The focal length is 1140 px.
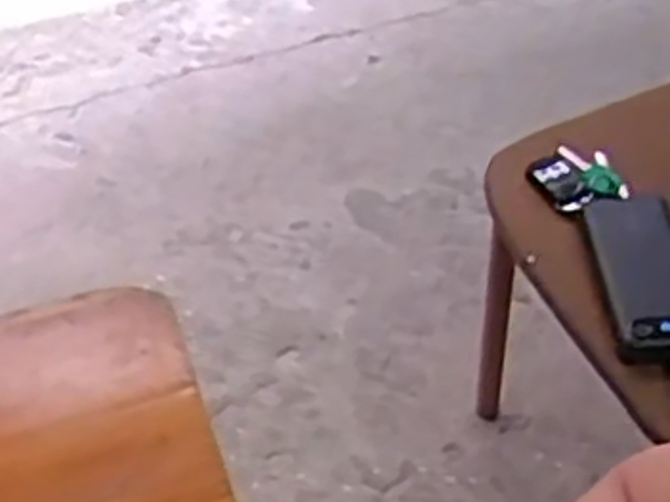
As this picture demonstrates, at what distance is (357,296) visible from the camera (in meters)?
1.398

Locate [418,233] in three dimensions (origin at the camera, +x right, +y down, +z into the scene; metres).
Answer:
(0.110, -0.023, 1.491)

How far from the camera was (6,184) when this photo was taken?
1.549m

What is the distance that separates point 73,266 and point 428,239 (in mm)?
460

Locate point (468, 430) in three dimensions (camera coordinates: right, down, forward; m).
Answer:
(0.151, 0.203, 1.286)

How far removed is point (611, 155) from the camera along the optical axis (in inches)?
39.03

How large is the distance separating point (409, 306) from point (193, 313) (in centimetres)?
26.6

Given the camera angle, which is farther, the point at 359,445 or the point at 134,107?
the point at 134,107

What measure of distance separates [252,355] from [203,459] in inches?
34.98

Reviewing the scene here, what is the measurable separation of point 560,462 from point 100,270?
2.010 feet

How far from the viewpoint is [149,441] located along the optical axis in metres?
0.470

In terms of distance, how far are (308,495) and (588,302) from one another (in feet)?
1.508

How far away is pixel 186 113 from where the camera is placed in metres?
1.610

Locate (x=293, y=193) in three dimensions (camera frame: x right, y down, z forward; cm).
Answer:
(-5.7, -7.7, 153.3)

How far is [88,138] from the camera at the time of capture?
1588mm

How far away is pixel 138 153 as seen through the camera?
1571 mm

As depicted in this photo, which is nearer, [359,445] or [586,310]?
[586,310]

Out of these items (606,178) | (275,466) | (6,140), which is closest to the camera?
(606,178)

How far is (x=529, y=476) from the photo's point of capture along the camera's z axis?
1249 millimetres

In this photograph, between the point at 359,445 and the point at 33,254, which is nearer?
the point at 359,445

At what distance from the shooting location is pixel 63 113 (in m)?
1.635

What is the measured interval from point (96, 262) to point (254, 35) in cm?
48.3

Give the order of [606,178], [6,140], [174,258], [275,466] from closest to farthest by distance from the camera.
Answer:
1. [606,178]
2. [275,466]
3. [174,258]
4. [6,140]
